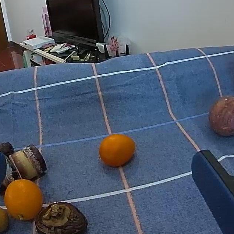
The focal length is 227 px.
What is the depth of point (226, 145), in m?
0.225
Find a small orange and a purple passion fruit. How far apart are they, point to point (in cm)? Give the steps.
Small orange: at (116, 150), depth ≈ 22.3 cm
Purple passion fruit: at (228, 115), depth ≈ 22.6 cm
Offset across the image ≈ 13.3 cm
Depth offset = 22.6 - 22.3 = 0.3 cm
Straight-line distance = √(offset across the image² + depth offset²) = √(13.3² + 0.3²) = 13.3 cm
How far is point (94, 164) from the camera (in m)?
0.237
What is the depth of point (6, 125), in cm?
29.8
